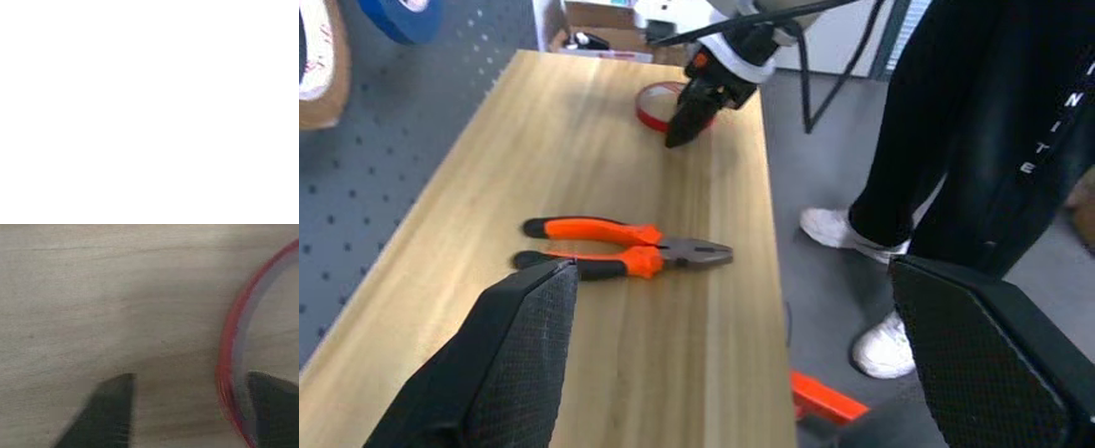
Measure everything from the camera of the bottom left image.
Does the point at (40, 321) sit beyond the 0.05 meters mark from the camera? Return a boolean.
True
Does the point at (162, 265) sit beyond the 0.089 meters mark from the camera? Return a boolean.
True
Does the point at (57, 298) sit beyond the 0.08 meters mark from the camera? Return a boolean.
True
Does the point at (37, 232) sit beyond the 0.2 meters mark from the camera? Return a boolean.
False
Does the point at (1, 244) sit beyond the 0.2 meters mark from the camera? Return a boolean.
False
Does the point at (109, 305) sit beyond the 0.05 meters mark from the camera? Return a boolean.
True
